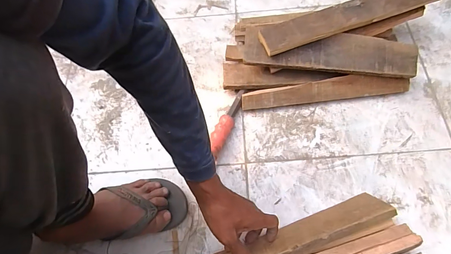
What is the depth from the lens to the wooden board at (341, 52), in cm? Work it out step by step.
Opposite edges: (244, 44), (418, 61)
Physical span across the view ~ 34.4 cm
Apparent span = sqrt((418 - 244)**2 + (61 - 44)**2) = 175 px
Focal length ~ 290 px
Distance = focal length * physical span / apparent span = 290 * 34.4 / 175 = 57.0 cm
